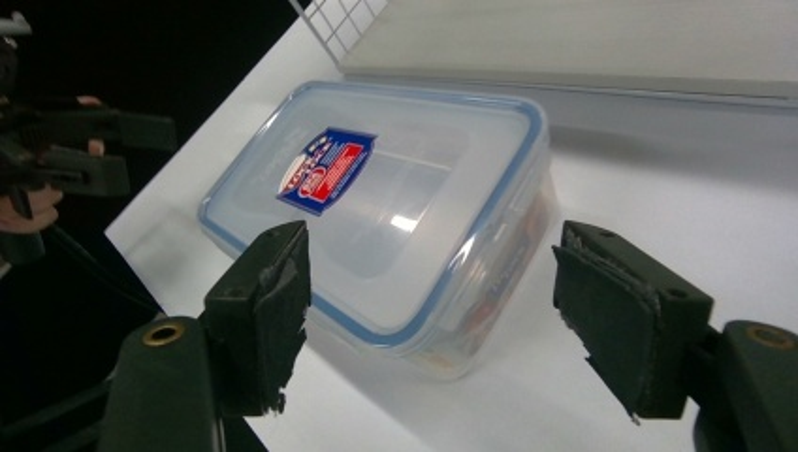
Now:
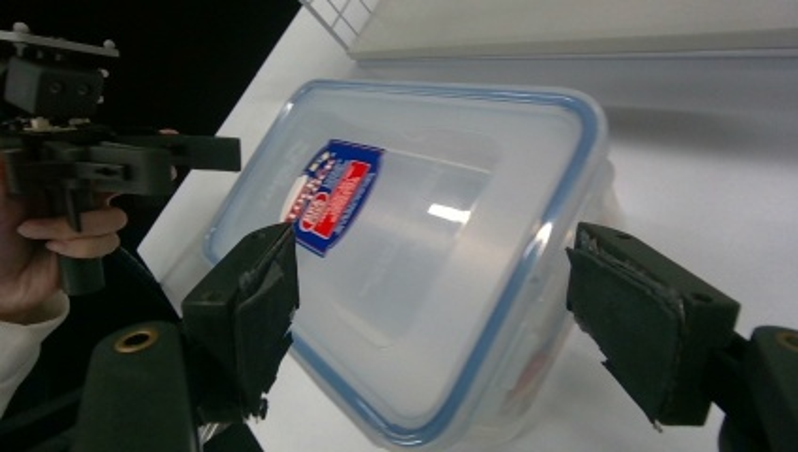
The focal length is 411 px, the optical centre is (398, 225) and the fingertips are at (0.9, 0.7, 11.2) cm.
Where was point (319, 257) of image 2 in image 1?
[315, 216]
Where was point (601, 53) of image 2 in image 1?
[554, 84]
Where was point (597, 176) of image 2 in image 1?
[537, 161]
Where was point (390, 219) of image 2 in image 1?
[377, 188]
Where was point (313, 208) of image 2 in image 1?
[311, 179]
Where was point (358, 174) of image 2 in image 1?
[352, 153]
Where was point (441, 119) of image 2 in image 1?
[421, 116]
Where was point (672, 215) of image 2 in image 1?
[597, 208]
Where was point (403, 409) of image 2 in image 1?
[379, 322]
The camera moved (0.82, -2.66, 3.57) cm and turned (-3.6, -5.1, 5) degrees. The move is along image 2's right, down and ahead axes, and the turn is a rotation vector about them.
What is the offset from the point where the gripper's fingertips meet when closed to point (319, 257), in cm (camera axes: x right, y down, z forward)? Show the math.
Same point in image 1: (315, 216)
Lens distortion: small
With the camera's turn undone = (315, 216) rotated by (3.6, 5.1, -5) degrees = (351, 196)
Parallax in y = 196 - 257 = -61 px
Pixels from centre = 196 - 225 = -29 px
Depth = (focal length * move down - pixels from centre * move ahead) / parallax = (411 * (-2.66) - (-29) * 3.57) / (-61) = (-1093.26 - (-103.53)) / (-61) = -989.73 / (-61) = 16.2 cm
Right of the camera = (x - centre x) * depth / focal length = (319 - 398) * 16.2 / 411 = -3.1 cm
Down from the camera = (y - centre y) * depth / focal length = (257 - 225) * 16.2 / 411 = 1.3 cm
From the fingertips = (right, down, depth) - fingertips = (-3.1, 1.3, 16.2) - (0.9, 0.7, 11.2) = (-4.0, 0.6, 5.0) cm
Would the fingertips close on that exact spot? no
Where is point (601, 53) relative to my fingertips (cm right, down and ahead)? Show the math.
Same point in image 1: (554, 84)
Lens distortion: small
With the camera's turn undone = (554, 84) rotated by (3.6, 5.1, -5) degrees = (587, 33)
Parallax in y = 33 - 53 = -20 px
Pixels from centre = 33 - 225 = -192 px
Depth = (focal length * move down - pixels from centre * move ahead) / parallax = (411 * (-2.66) - (-192) * 3.57) / (-20) = (-1093.26 - (-685.44)) / (-20) = -407.82 / (-20) = 20.4 cm
Right of the camera = (x - centre x) * depth / focal length = (601 - 398) * 20.4 / 411 = 10.1 cm
Down from the camera = (y - centre y) * depth / focal length = (53 - 225) * 20.4 / 411 = -8.5 cm
From the fingertips = (right, down, depth) - fingertips = (10.1, -8.5, 20.4) - (0.9, 0.7, 11.2) = (9.2, -9.2, 9.2) cm
Would the fingertips close on that exact spot? no
